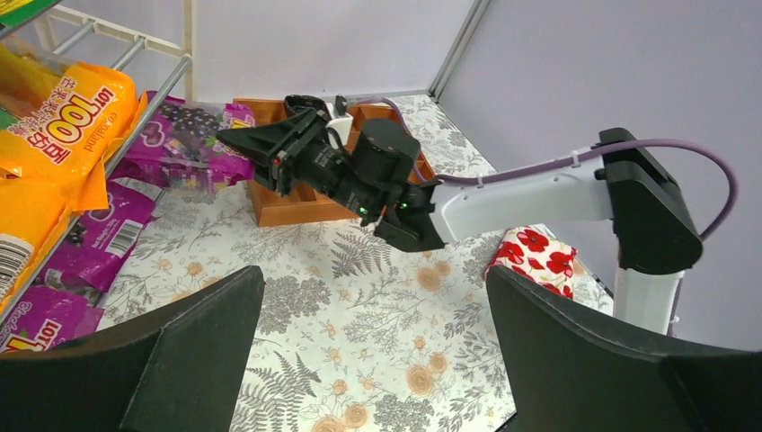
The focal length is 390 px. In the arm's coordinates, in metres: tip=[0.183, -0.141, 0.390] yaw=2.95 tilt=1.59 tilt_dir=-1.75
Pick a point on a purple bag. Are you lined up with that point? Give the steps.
Purple bag: pixel (83, 265)
Going straight down, the gripper lands: below the picture
Error right in the picture: about -0.222 m
Error up in the picture: about 0.140 m
Picture right, in the arm's axes = (cos(yaw), sin(yaw)) = (cos(2.95), sin(2.95)) = (-0.982, 0.190)
Picture up, in the arm's axes = (-sin(yaw), cos(yaw)) = (-0.190, -0.982)
Move = error right * picture right + error up * picture up = -0.222 * (-0.982, 0.190) + 0.140 * (-0.190, -0.982) = (0.191, -0.180) m
New position = tip + move = (0.183, -0.141) + (0.191, -0.180) = (0.374, -0.321) m
Length of the move = sqrt(0.191^2 + (-0.180)^2) = 0.262 m
Lined up (within 0.02 m)? 0.262 >= 0.02, so no
